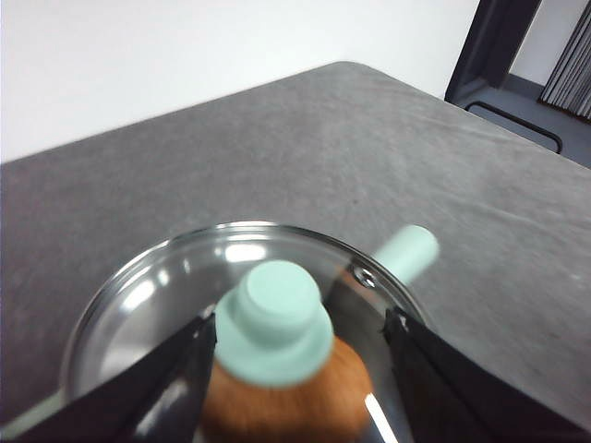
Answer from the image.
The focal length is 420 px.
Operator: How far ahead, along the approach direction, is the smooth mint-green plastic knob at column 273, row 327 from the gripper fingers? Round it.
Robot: 2 centimeters
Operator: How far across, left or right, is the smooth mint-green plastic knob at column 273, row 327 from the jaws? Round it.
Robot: 1 centimeter left
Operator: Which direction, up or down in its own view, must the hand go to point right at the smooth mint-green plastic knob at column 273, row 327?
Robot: down
